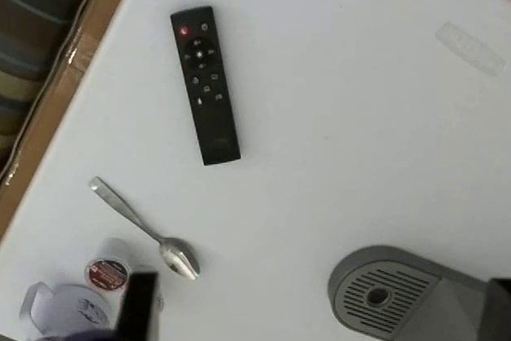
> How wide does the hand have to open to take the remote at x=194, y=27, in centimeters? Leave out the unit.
3.8
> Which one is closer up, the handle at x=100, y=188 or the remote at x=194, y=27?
remote
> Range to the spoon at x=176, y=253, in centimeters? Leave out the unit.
65.1
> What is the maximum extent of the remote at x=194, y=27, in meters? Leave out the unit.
0.148
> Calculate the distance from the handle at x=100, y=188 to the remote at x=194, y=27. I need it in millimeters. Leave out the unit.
192
